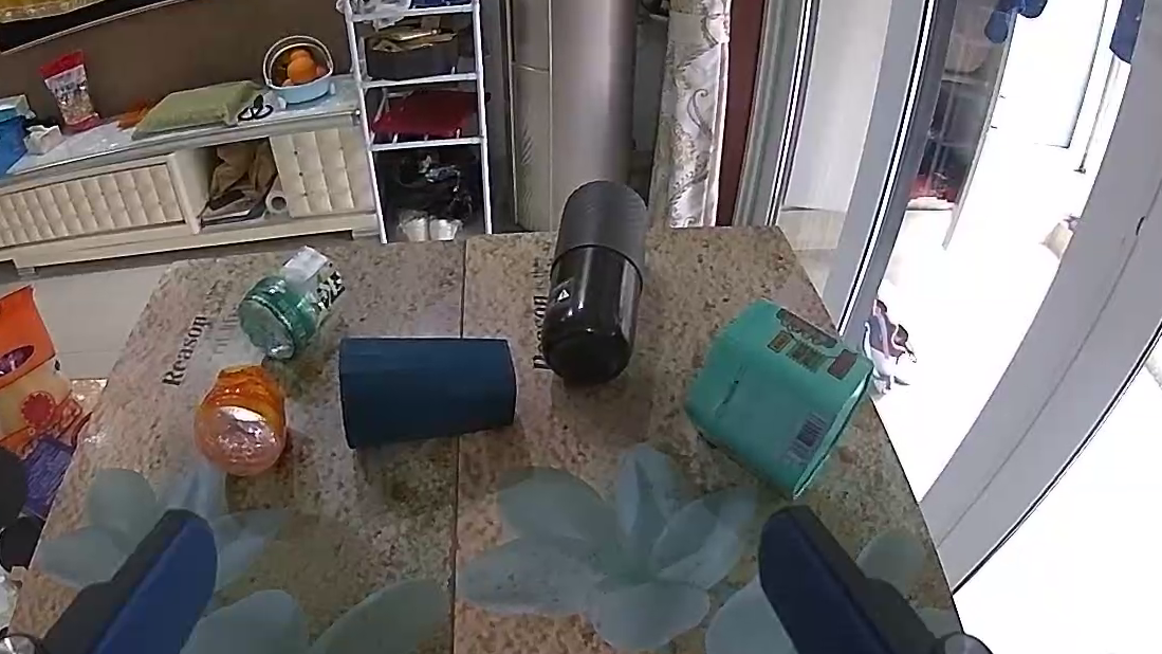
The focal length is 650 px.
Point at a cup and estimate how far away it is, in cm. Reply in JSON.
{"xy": [426, 392], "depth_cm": 41.7}
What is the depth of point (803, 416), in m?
0.343
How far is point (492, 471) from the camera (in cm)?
43.3
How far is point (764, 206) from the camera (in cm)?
170.1
